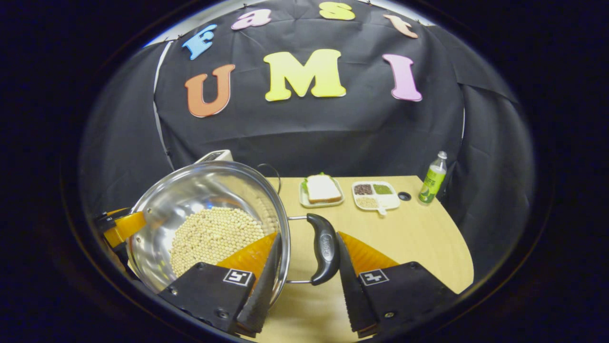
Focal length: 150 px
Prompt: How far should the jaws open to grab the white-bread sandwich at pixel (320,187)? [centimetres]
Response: ~10.5 centimeters

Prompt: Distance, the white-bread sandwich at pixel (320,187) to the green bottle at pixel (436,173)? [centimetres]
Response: ~40.1 centimeters

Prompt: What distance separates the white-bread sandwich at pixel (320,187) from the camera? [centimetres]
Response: ~52.1 centimeters

